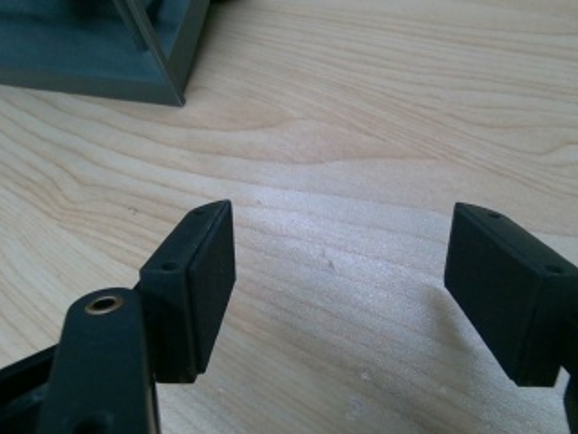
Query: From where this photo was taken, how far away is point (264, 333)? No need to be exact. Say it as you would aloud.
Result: Five inches
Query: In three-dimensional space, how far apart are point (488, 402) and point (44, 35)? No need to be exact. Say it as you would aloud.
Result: Nine inches
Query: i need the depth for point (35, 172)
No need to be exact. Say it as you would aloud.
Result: Seven inches
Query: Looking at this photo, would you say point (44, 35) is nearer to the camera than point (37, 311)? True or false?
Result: False
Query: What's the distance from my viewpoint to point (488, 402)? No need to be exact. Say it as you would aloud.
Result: Four inches
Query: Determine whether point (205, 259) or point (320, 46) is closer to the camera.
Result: Point (205, 259)
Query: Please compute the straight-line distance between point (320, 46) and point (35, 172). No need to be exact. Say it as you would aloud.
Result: Five inches
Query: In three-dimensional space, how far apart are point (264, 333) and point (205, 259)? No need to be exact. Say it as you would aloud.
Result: Two inches
